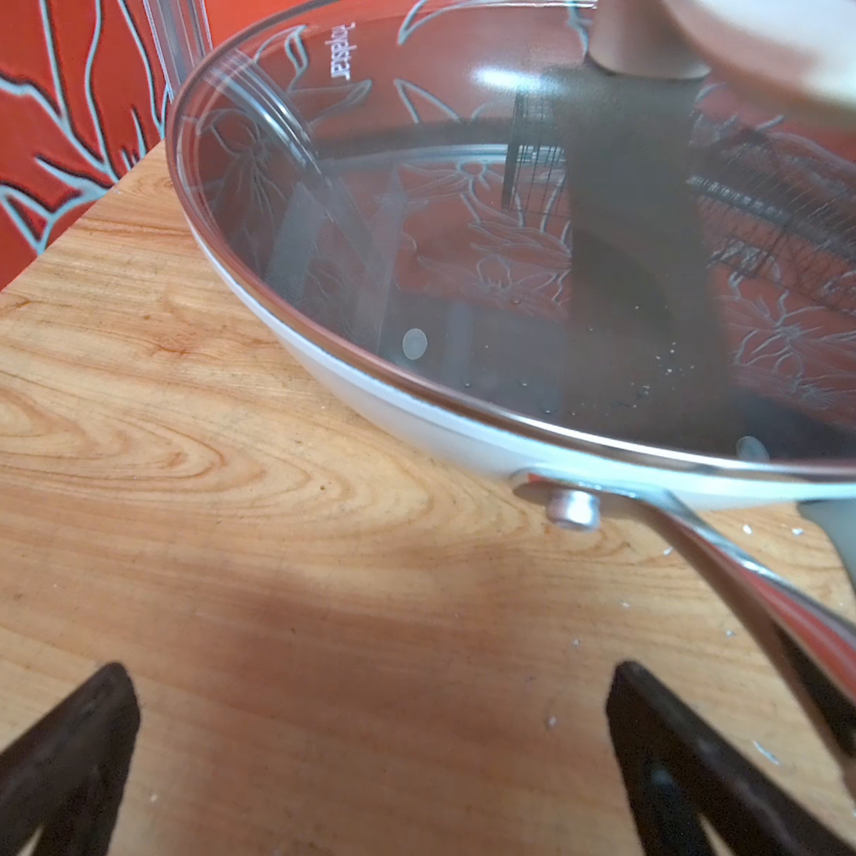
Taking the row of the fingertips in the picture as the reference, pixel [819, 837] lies below it.
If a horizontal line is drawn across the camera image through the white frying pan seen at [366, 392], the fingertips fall below it.
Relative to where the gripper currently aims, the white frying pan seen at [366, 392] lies 0.001 meters left and 0.045 meters up.
